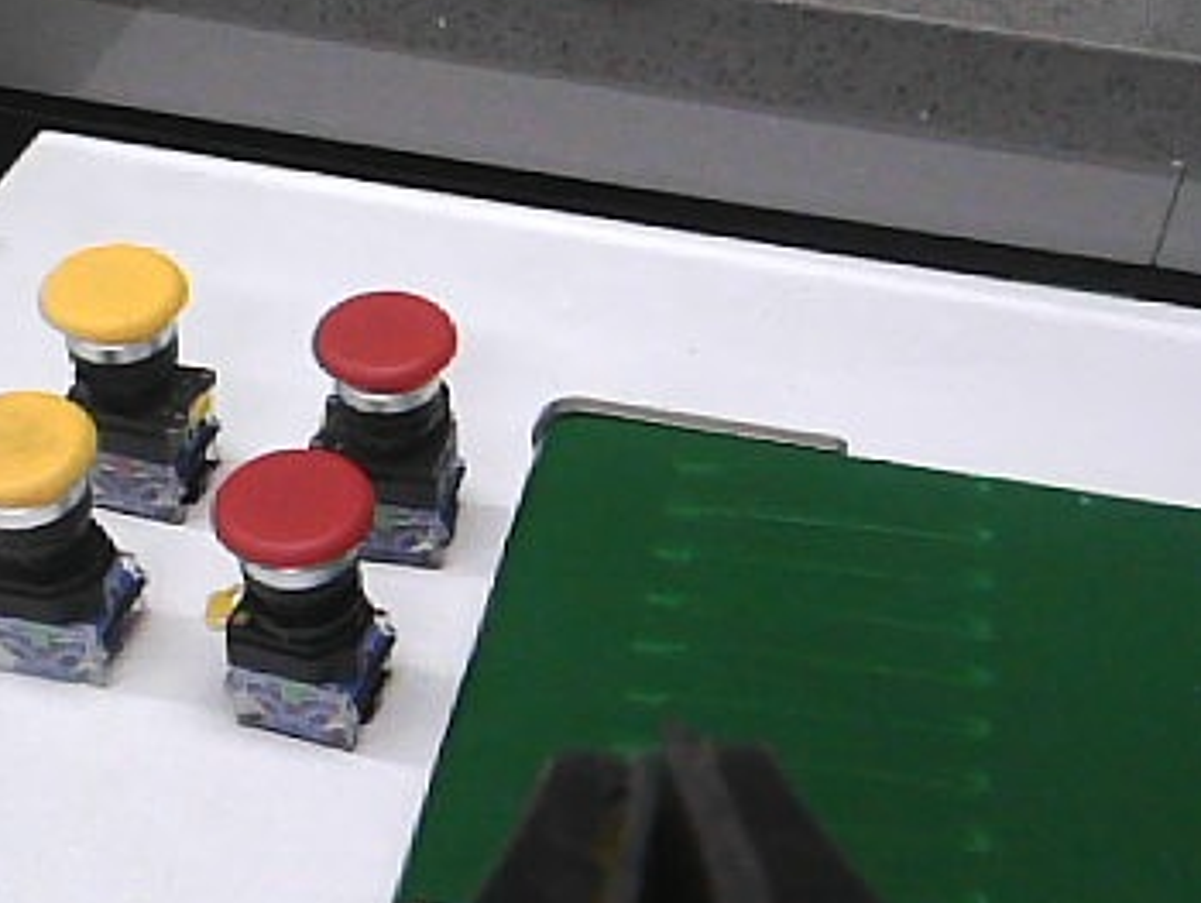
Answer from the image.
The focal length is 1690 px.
the red button at pixel (382, 341) width across	3.7 centimeters
depth at the red button at pixel (382, 341)	44.6 centimeters
